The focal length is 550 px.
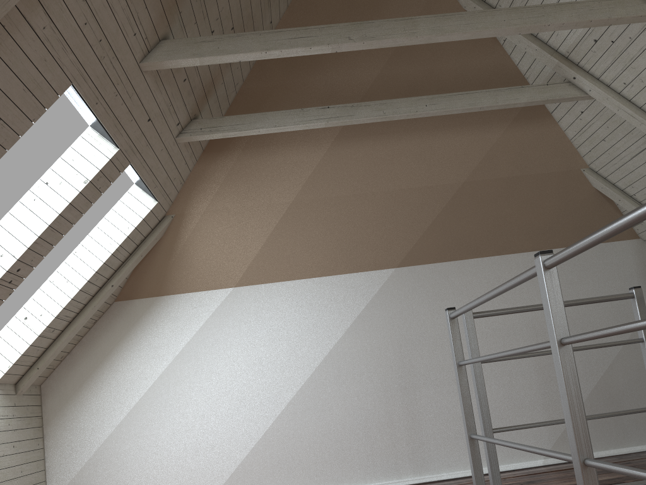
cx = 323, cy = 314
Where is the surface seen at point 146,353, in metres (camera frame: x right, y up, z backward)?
(-1.06, -0.23, -3.32)

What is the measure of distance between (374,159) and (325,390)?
137 centimetres

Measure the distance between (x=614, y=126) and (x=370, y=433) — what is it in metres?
2.13

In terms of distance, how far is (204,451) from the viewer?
3245 millimetres

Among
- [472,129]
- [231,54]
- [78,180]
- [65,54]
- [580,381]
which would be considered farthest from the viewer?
[580,381]

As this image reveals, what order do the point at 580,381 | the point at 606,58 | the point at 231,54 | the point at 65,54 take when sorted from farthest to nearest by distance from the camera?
the point at 580,381 > the point at 606,58 > the point at 231,54 > the point at 65,54

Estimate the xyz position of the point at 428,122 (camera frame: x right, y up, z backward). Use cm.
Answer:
(58, 106, -306)

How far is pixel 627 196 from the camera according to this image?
10.7ft

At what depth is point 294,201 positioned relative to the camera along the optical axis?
125 inches

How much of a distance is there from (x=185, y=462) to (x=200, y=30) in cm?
226

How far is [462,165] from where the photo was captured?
10.5 ft

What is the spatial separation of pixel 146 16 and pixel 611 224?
1722 mm

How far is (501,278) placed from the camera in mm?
3469

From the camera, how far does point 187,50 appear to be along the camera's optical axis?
2.08 metres

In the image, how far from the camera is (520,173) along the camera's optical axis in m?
3.25

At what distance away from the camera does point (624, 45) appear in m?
2.46

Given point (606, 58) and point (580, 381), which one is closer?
point (606, 58)

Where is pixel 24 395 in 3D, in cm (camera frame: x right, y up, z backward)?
(-165, -44, -307)

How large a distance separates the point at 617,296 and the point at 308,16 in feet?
6.43

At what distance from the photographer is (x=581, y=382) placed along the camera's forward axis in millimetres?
3392

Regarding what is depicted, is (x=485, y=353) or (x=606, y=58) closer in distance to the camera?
(x=606, y=58)

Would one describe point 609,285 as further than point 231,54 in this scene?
Yes

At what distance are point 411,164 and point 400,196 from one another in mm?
188
